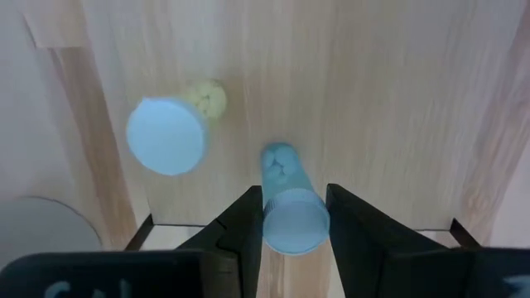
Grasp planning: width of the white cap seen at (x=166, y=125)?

26 mm

